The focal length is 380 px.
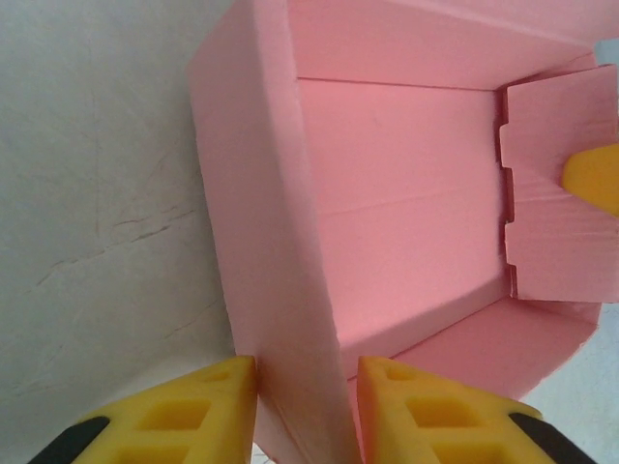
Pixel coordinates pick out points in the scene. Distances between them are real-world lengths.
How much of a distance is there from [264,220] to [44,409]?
69 millimetres

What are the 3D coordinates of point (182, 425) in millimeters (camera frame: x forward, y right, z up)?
(72, -23, -37)

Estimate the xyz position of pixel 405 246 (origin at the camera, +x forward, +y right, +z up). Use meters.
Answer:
(0.147, 0.039, -0.005)

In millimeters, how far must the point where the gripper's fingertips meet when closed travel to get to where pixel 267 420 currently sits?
16

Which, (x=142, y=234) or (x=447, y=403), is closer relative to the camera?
(x=447, y=403)

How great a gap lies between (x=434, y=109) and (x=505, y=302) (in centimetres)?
10.1

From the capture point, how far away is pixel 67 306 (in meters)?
0.089

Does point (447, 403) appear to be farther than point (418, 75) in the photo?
No

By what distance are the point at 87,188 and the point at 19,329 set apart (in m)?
0.035

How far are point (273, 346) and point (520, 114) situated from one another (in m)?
0.154

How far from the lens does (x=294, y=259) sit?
2.68 inches

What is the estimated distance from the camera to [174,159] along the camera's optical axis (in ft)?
0.330

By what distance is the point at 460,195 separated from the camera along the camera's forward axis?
0.541ft

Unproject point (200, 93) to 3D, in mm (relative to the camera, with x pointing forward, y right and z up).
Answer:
(87, -24, 32)

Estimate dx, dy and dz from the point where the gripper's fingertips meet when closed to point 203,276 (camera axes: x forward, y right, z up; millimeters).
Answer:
(13, -29, 23)

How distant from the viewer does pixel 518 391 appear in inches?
4.97

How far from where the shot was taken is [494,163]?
17.8 cm

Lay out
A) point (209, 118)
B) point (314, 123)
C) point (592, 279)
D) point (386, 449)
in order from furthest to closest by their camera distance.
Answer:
point (592, 279) > point (314, 123) > point (209, 118) > point (386, 449)

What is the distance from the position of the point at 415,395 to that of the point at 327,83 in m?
0.096

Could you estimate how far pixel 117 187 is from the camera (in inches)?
3.68

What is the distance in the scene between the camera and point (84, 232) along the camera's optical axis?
9.0 centimetres

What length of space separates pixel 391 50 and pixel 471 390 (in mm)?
93

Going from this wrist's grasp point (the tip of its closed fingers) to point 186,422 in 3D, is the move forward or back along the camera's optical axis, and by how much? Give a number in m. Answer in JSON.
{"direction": "back", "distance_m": 0.021}

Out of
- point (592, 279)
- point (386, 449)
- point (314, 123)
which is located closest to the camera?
point (386, 449)

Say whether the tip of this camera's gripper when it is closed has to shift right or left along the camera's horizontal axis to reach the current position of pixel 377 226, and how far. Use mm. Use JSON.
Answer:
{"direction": "right", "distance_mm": 26}

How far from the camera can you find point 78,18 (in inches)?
3.46

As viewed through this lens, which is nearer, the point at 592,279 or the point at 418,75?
the point at 418,75
